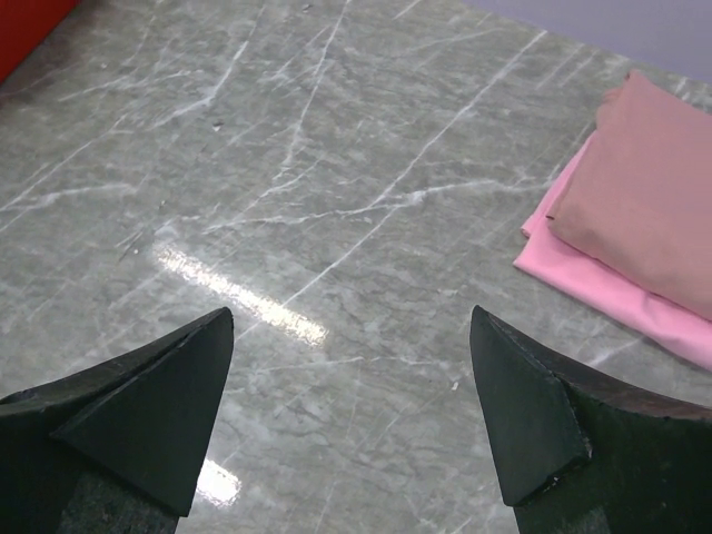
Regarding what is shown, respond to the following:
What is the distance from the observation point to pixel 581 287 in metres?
0.383

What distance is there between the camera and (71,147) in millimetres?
476

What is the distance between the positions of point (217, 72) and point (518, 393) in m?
0.521

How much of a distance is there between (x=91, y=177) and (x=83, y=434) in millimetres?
476

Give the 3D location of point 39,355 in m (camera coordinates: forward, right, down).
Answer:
(0.395, -0.297, 0.083)

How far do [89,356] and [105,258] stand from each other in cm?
9.6

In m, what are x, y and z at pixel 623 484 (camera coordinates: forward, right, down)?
(0.062, 0.037, 0.032)

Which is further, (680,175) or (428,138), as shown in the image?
(428,138)

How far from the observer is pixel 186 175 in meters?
0.458

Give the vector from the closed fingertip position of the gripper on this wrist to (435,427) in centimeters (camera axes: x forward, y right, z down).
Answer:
(21.2, 6.4, 11.7)

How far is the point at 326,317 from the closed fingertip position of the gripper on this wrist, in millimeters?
252

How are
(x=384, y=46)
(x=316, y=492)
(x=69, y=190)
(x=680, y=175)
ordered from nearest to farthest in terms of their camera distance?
(x=316, y=492)
(x=680, y=175)
(x=69, y=190)
(x=384, y=46)

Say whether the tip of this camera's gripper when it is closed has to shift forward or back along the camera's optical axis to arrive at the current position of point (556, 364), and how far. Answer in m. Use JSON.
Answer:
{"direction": "back", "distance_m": 0.055}

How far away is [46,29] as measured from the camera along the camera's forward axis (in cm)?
53.3

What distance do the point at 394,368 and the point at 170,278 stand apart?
227 millimetres

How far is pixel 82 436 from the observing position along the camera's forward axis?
0.232ft

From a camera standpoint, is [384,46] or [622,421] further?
[384,46]

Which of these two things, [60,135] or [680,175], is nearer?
[680,175]

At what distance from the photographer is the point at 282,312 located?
0.401 meters

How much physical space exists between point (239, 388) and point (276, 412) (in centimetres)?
3.8

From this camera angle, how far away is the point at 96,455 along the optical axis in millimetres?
74

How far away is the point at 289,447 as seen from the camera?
14.16 inches

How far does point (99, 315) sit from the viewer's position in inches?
15.99

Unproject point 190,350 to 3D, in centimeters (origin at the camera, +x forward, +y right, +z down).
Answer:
(11.3, -4.5, 2.2)

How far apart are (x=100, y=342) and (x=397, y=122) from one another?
14.32 inches

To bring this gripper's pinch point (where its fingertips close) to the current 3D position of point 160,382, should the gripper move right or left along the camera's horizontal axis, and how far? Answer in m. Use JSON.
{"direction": "left", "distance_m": 0.040}

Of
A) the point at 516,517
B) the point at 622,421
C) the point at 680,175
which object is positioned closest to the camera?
the point at 622,421
